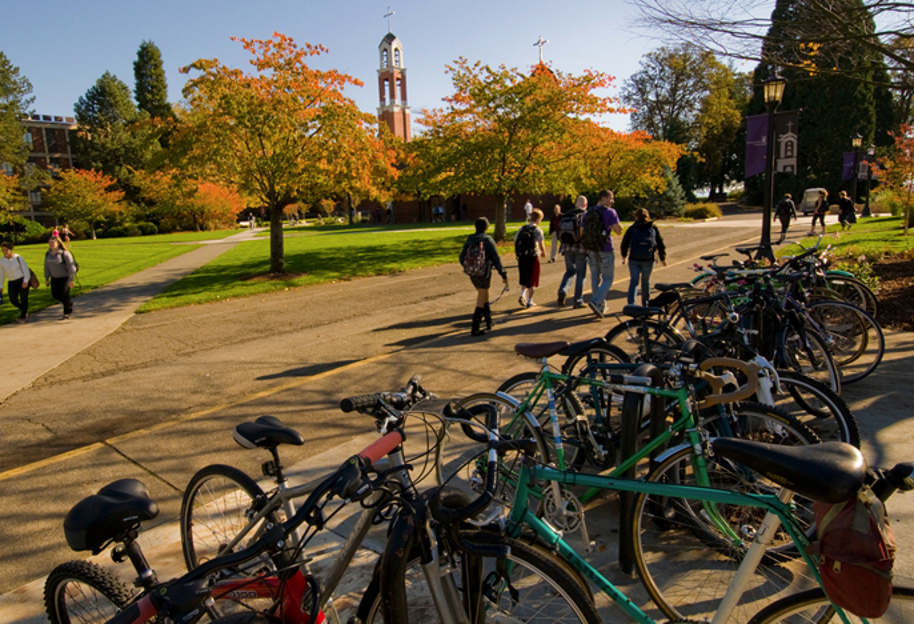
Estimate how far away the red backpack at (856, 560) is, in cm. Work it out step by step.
Endpoints: (864, 486), (864, 617)
True span ≈ 36.4 cm
Span in pixels = 617 − 486 = 131 px
Focal length ≈ 590 px
Depth = focal length × true span / span in pixels = 590 × 36.4 / 131 = 163.9 cm
